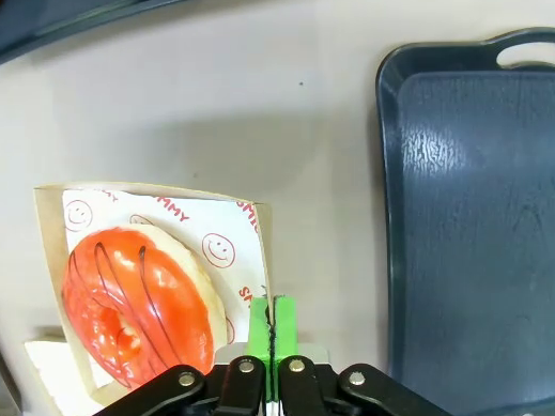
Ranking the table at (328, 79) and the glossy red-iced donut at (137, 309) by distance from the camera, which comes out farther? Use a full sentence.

Depth comparison of the table at (328, 79) and the glossy red-iced donut at (137, 309): the farther is the table.

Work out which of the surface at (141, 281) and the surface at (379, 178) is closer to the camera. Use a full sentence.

Between the surface at (141, 281) and the surface at (379, 178), the one closer to the camera is the surface at (141, 281).

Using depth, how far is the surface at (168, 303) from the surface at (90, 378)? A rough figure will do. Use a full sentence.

Measured point to point, the surface at (168, 303) and the surface at (90, 378) are 10 cm apart.

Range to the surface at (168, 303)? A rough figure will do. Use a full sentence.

Along the camera's viewing axis, the surface at (168, 303) is 14 cm out.

